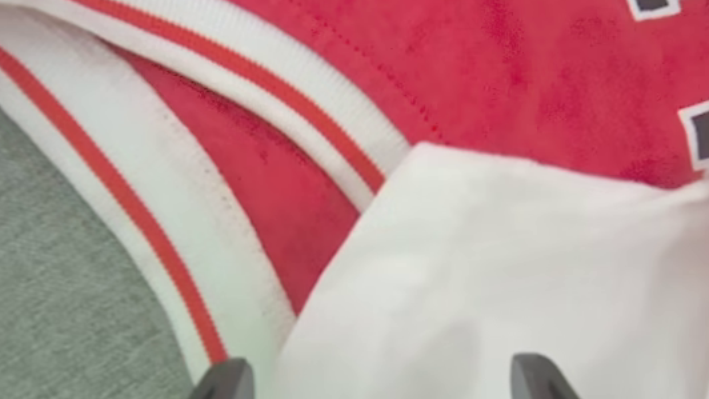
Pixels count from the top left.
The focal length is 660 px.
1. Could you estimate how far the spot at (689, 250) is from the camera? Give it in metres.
about 0.121 meters
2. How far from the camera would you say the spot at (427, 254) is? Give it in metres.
about 0.121 meters
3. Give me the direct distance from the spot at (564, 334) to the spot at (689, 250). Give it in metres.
about 0.029 meters
